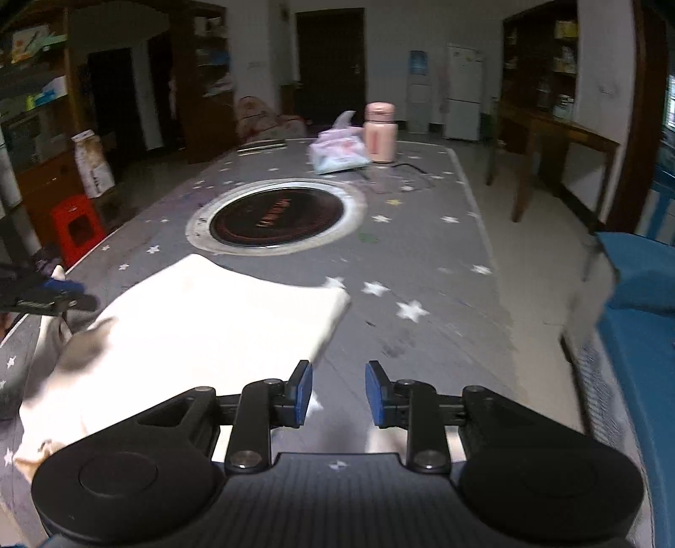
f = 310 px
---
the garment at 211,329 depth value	1 foot
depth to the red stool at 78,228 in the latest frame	5 feet
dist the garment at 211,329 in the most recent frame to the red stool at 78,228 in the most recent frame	6 feet
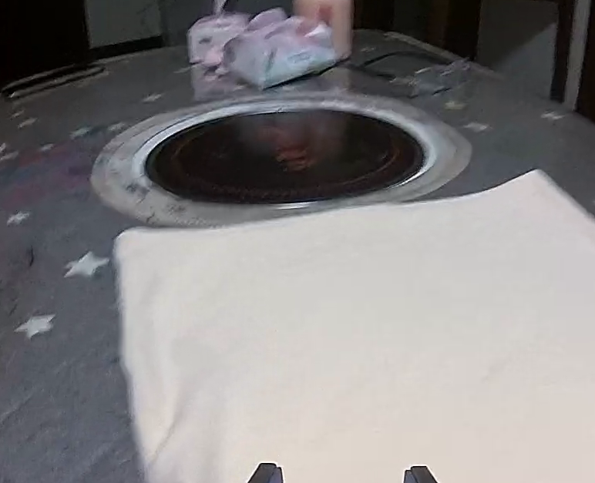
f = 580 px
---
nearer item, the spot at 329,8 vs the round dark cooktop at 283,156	The round dark cooktop at 283,156
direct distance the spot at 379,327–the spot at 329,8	2 feet
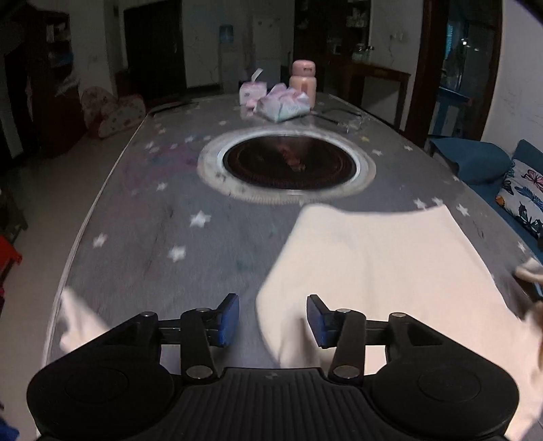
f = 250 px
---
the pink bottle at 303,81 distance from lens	2 feet
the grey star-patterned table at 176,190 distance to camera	1 foot
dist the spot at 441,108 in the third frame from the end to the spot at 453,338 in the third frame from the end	15 feet
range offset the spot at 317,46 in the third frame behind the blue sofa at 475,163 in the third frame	8 feet
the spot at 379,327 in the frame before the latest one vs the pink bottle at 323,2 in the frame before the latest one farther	The pink bottle at 323,2 in the frame before the latest one
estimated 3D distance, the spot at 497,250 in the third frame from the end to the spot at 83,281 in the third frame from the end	6 feet
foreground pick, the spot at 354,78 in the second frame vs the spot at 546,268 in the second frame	The spot at 546,268 in the second frame
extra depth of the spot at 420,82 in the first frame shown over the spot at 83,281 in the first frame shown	11 feet
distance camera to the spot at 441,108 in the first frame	12 feet
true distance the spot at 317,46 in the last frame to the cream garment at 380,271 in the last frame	15 feet
